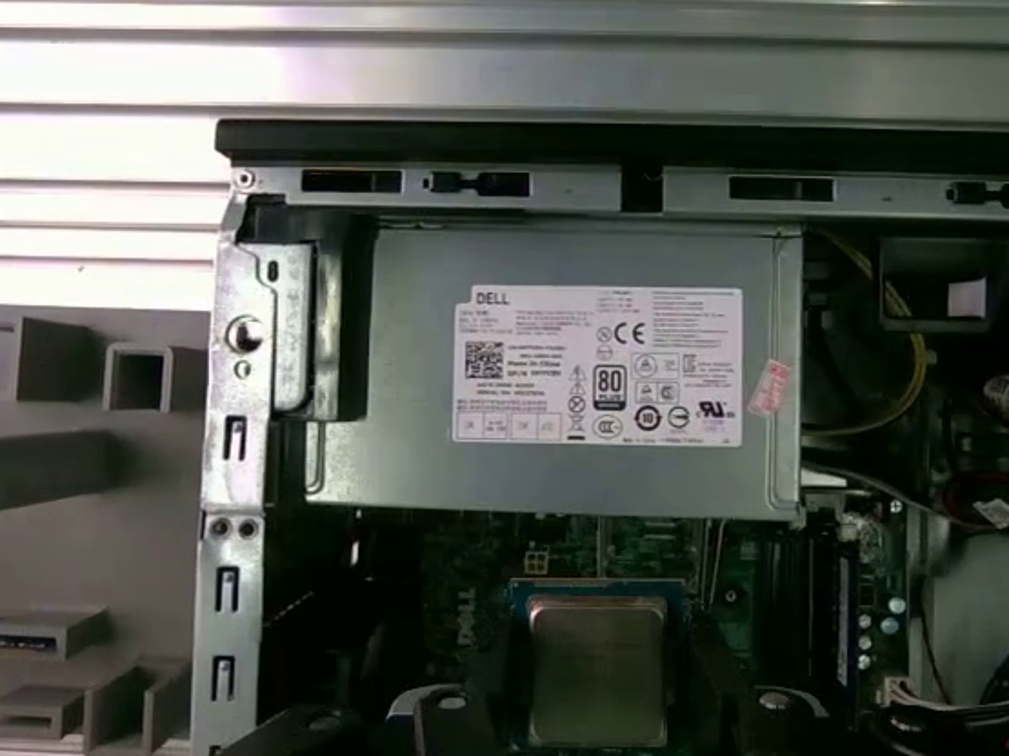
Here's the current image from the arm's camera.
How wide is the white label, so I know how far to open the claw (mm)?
43 millimeters, roughly.

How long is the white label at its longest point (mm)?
It's 77 millimeters long.

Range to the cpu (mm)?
149 millimeters.

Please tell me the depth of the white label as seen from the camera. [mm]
Roughly 195 millimeters.

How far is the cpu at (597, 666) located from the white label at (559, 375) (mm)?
It comes to 76 millimeters.

